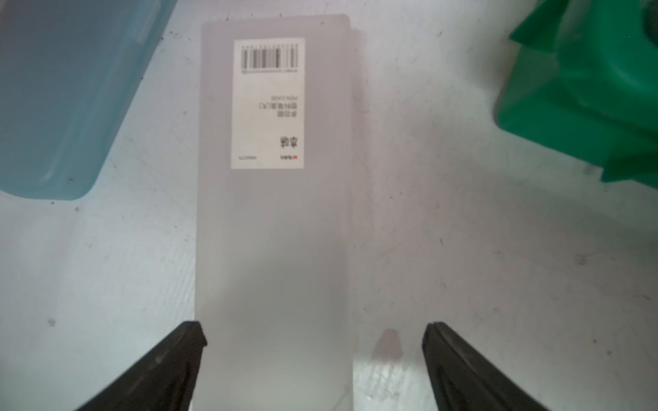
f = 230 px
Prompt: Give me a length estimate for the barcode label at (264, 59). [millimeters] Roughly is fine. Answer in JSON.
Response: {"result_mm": 28}

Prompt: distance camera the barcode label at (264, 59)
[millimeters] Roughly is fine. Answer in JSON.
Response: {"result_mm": 111}

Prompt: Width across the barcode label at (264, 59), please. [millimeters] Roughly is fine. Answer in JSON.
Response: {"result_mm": 13}

